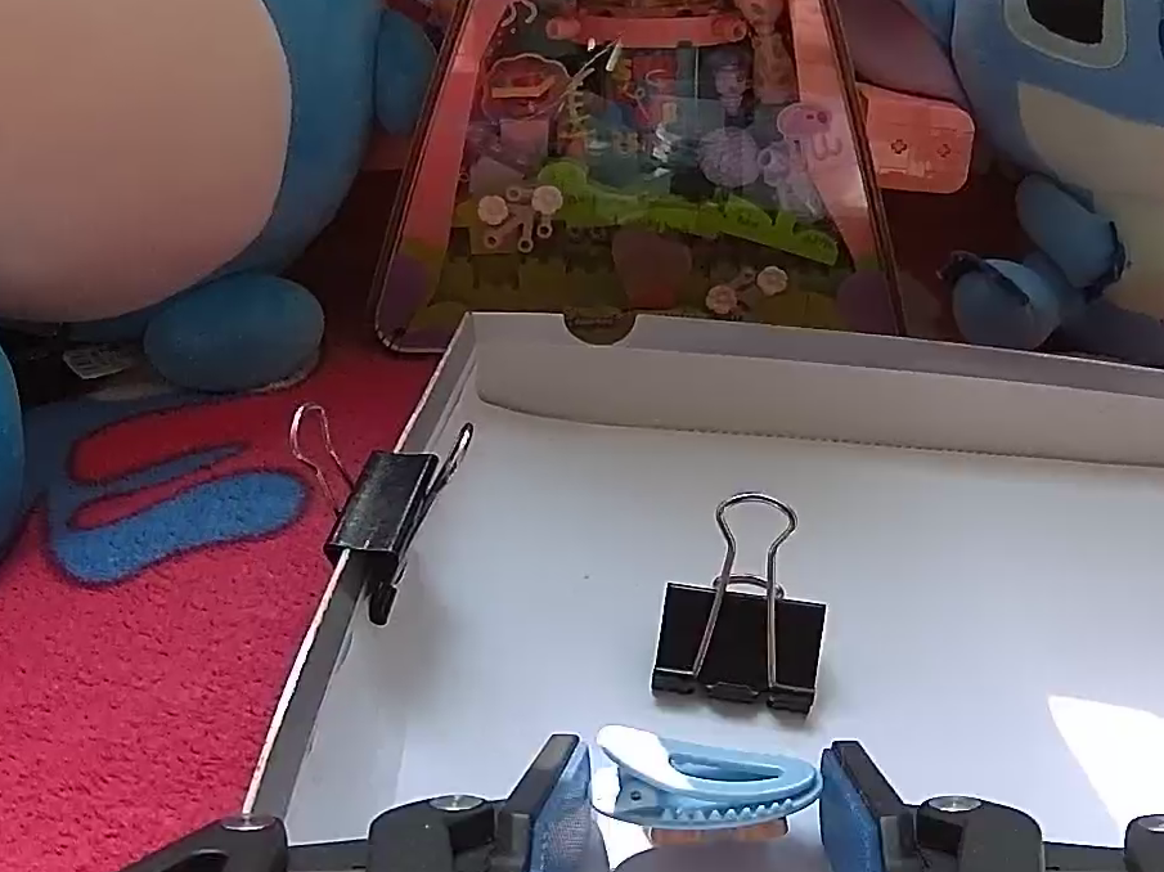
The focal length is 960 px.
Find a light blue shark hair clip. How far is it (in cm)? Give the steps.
Position in the image: (711, 794)
Endpoints: (693, 832), (709, 745)
Apparent span = sqrt((709 - 693)**2 + (832 - 745)**2) = 88 px
Actual span ~ 1.5 cm
Depth = focal length * actual span / apparent span = 960 * 1.5 / 88 = 16.4 cm
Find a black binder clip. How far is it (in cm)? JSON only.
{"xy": [740, 639], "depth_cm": 19.1}
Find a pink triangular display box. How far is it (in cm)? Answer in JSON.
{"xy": [647, 106], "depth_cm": 28.5}
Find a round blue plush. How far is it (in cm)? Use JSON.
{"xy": [62, 106], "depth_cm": 20.2}
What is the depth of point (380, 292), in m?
0.300
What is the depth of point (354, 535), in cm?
17.4
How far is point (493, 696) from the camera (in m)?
0.187
